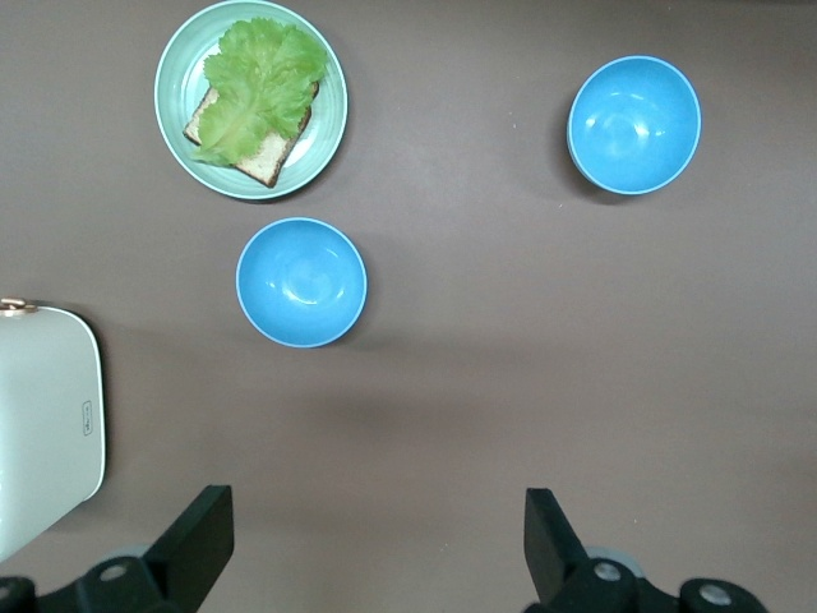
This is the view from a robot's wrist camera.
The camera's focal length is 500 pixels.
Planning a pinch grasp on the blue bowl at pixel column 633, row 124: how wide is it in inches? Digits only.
5.1
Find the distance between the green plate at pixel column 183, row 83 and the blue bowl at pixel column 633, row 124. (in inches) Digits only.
19.2
